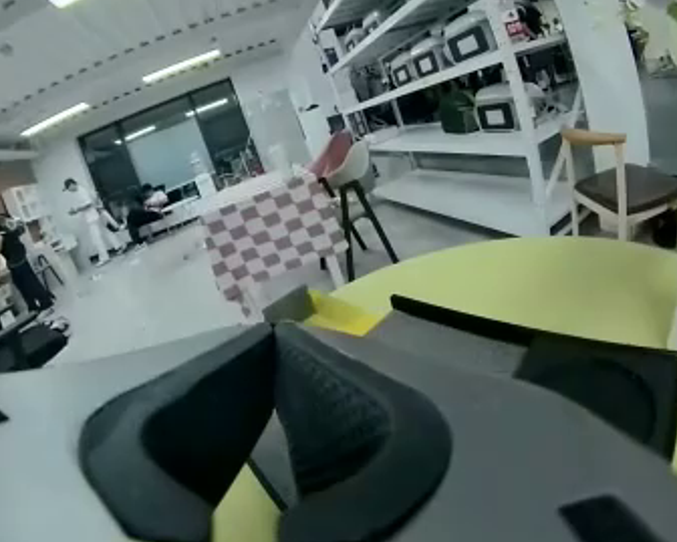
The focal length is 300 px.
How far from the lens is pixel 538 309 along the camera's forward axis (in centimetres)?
36.7

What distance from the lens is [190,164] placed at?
14.044 feet

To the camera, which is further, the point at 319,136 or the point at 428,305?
the point at 319,136

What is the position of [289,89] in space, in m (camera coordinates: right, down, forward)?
(-0.748, -2.992, 4.404)

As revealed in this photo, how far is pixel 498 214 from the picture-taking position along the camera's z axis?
1.777 m

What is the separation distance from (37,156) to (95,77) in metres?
1.796

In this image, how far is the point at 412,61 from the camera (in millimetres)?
1795

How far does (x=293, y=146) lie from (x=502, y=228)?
405.8cm

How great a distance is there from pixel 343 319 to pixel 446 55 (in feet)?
5.786

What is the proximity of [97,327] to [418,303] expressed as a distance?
3.096 meters

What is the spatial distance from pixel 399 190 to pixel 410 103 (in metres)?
2.376

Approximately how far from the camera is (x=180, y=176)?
169.45 inches

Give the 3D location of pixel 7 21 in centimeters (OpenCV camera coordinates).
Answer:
(-267.6, -184.0, 97.0)

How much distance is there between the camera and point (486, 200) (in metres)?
1.994

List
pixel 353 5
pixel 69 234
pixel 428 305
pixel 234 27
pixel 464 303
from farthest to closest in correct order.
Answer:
pixel 69 234 > pixel 234 27 > pixel 353 5 > pixel 464 303 > pixel 428 305

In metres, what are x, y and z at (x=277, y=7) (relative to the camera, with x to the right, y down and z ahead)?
(-0.748, -3.748, 3.225)

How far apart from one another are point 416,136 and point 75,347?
3376 mm

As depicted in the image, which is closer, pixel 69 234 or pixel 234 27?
pixel 234 27

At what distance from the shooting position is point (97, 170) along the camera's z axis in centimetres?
369.8

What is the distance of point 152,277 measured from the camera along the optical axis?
3.260 meters

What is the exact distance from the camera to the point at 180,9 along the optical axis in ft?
7.916

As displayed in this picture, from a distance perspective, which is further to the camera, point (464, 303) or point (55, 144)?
point (55, 144)

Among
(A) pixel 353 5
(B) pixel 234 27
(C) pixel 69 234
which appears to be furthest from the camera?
(C) pixel 69 234
